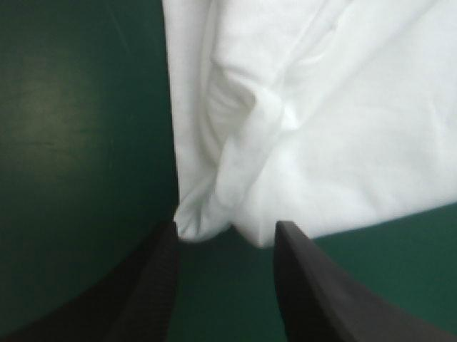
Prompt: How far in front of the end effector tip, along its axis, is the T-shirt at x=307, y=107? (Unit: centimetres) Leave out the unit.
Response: 3.3

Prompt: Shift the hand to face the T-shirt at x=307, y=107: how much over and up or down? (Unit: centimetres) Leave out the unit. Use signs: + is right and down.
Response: +3.0, -4.0

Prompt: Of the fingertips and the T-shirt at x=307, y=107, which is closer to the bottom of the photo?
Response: the fingertips

